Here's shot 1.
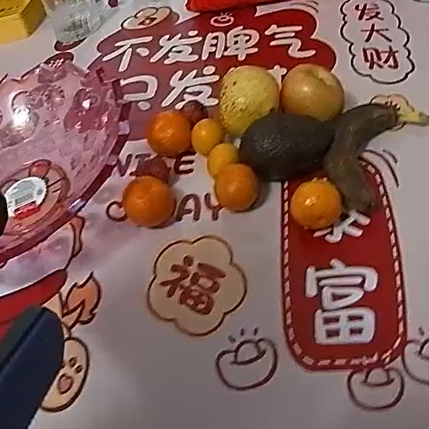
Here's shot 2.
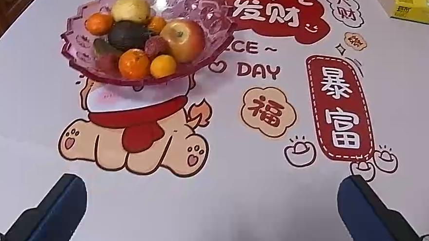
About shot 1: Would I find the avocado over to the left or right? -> Right.
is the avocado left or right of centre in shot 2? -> Left.
